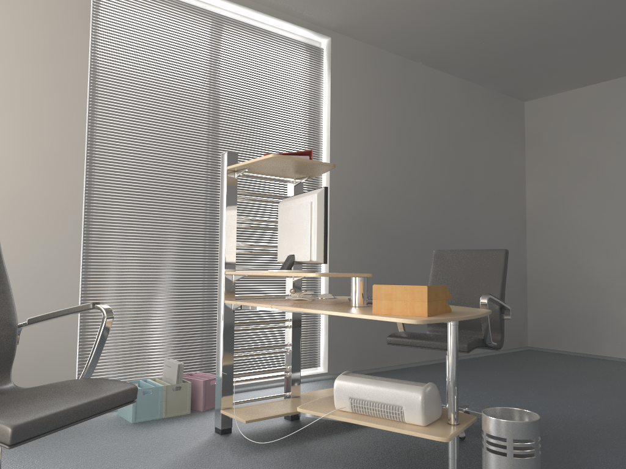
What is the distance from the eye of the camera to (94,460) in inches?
100

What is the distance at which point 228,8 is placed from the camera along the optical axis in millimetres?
4213

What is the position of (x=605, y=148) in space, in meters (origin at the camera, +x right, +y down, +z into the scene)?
(3.16, -0.93, 5.86)

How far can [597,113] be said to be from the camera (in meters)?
5.94

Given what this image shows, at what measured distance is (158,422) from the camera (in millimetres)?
3182

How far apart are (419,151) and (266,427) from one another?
3272 mm

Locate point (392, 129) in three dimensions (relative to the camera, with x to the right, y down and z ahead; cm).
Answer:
(76, -100, 515)

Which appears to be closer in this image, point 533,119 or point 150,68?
point 150,68

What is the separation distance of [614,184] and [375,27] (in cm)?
315

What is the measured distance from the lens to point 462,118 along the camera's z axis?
5.84 metres

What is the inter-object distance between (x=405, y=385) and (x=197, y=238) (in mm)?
2165

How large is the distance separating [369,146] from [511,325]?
288cm

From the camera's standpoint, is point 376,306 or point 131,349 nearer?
point 376,306

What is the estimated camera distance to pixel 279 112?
443cm

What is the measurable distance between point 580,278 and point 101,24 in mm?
5326

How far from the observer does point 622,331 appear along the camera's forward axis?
563 centimetres

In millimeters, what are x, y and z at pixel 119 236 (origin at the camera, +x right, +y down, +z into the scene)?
(-1276, 10, 3574)

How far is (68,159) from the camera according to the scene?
10.9ft

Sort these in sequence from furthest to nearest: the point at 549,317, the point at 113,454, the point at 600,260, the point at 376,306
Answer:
the point at 549,317 > the point at 600,260 > the point at 113,454 > the point at 376,306

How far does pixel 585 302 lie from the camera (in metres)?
5.94

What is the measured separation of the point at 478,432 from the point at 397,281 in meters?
2.16

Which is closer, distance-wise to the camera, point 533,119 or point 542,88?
point 542,88

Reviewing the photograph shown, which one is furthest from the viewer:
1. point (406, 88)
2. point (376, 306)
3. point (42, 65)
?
point (406, 88)
